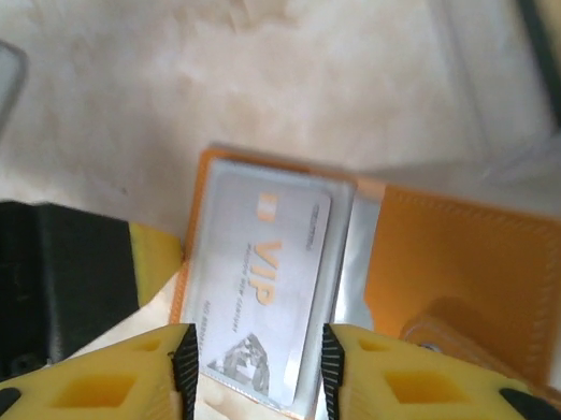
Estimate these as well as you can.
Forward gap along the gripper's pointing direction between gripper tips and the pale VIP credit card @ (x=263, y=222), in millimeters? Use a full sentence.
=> The along-axis distance from the fingertips to the pale VIP credit card @ (x=263, y=222) works out to 85 millimeters.
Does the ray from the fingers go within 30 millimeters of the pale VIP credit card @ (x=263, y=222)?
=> Yes.
